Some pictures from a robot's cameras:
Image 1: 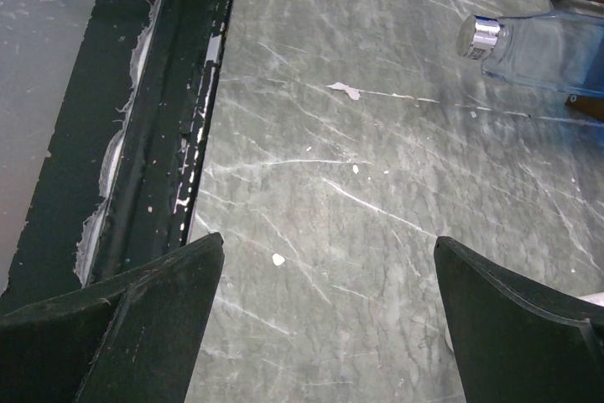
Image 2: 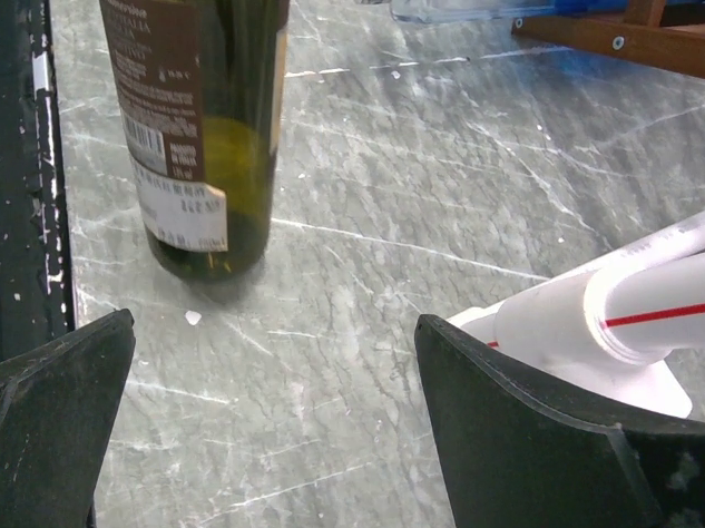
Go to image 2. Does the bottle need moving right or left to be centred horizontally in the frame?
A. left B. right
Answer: B. right
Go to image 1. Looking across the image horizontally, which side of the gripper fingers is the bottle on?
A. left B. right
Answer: B. right
